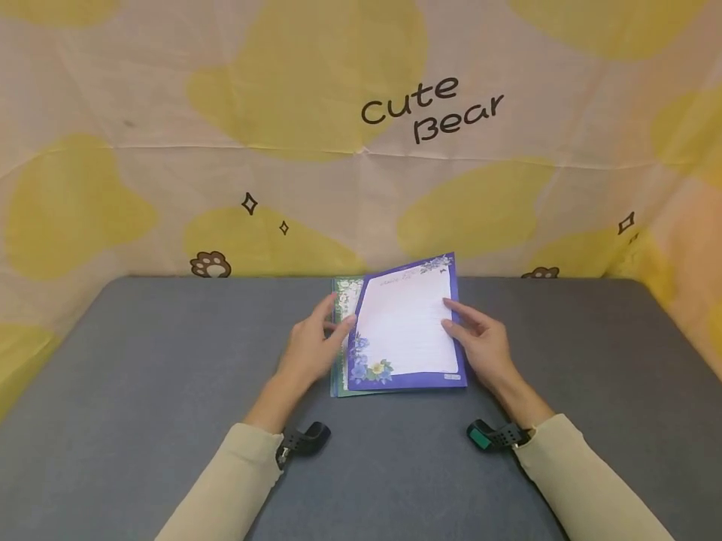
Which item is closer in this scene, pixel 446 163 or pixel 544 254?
pixel 446 163

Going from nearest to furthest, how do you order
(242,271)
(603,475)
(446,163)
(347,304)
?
1. (603,475)
2. (446,163)
3. (347,304)
4. (242,271)

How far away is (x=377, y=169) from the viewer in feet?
1.748

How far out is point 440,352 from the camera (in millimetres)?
502

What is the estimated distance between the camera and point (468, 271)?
2.179ft

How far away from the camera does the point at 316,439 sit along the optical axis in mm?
433

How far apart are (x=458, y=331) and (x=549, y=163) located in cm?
29.8

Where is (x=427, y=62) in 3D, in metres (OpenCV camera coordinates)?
(0.080, -0.278, 0.424)

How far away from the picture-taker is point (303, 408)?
0.489 metres

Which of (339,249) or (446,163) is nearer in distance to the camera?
(446,163)

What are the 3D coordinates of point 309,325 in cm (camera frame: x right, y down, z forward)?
(-7.2, 8.5, 49.7)

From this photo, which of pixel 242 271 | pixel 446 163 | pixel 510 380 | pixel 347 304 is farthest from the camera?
pixel 242 271

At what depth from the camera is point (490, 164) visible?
20.05 inches

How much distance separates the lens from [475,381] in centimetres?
50.9

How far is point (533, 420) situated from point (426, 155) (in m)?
0.411

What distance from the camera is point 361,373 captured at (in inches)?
20.03

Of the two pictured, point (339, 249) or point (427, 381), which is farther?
point (339, 249)

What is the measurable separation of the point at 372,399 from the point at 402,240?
294mm

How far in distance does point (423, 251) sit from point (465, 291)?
13.9 cm

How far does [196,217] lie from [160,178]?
0.278ft

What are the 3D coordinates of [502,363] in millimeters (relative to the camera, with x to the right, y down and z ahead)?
(189, 138, 466)

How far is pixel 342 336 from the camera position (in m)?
0.503

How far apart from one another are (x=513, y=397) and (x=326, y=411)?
0.246 metres
